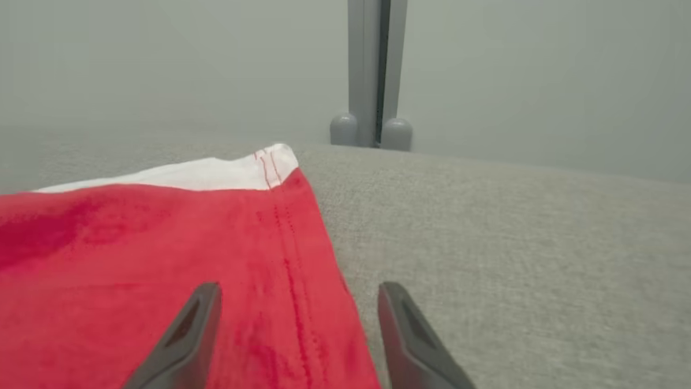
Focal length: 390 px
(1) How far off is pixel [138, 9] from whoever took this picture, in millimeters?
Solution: The z-distance from the camera to pixel [138, 9] is 548 millimeters.
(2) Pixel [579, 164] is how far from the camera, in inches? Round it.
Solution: The range from the camera to pixel [579, 164] is 21 inches.
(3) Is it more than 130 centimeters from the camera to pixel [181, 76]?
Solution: No.
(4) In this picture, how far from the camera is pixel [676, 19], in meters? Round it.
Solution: From where the picture was taken, pixel [676, 19] is about 0.42 meters away.
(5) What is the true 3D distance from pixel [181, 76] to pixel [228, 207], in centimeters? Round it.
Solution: Measured in 3D, the distance from pixel [181, 76] to pixel [228, 207] is 51 centimeters.
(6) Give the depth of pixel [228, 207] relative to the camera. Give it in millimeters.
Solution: The camera is separated from pixel [228, 207] by 162 millimeters.
